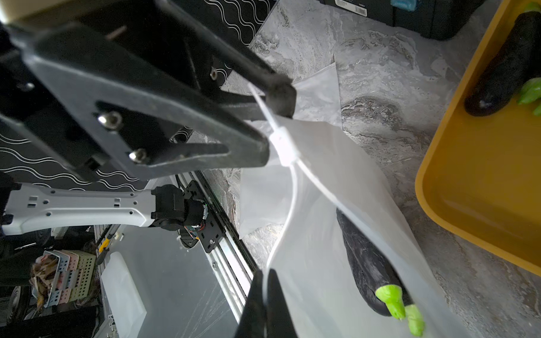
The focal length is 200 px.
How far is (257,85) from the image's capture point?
3.87 inches

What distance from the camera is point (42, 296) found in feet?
2.957

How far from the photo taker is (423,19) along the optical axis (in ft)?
1.069

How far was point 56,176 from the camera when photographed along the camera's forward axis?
1.765 feet

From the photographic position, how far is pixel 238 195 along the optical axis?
0.498 metres

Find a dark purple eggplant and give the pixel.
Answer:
(367,264)

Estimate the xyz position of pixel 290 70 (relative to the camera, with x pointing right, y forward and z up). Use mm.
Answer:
(50, 499, 230)

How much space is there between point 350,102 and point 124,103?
407 millimetres

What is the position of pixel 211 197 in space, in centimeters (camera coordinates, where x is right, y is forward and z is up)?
(-16.4, 54.4, -7.3)

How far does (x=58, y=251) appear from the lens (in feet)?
3.240

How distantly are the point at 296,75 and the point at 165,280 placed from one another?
620 mm

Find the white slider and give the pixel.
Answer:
[284, 145]

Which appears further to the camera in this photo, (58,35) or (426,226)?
(426,226)

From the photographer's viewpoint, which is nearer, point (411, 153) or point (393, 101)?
point (411, 153)

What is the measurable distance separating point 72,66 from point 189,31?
4.7 cm

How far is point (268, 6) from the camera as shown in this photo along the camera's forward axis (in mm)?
639

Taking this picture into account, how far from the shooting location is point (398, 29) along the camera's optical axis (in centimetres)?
38.7

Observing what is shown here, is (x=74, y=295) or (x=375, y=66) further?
(x=74, y=295)

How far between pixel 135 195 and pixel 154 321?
36.7 centimetres
